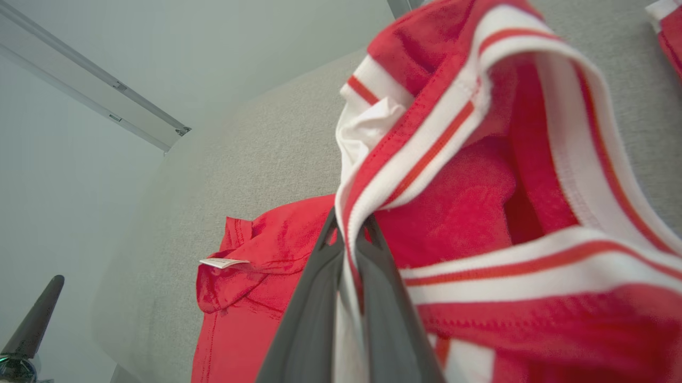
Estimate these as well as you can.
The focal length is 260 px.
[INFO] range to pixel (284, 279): 0.236 m.
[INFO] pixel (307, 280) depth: 0.070 m.
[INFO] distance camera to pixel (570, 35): 0.204 m.
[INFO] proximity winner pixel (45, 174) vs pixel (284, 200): Pixel (284, 200).
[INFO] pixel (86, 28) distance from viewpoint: 0.770 m.
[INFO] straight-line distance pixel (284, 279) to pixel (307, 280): 0.180 m.
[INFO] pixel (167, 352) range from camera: 0.311 m.
